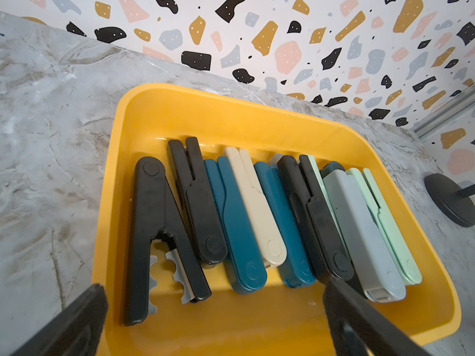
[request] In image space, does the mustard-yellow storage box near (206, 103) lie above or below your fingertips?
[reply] above
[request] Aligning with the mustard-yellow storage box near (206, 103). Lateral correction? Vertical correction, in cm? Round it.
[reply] 0 left, 4 up
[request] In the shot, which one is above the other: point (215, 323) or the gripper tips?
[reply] the gripper tips
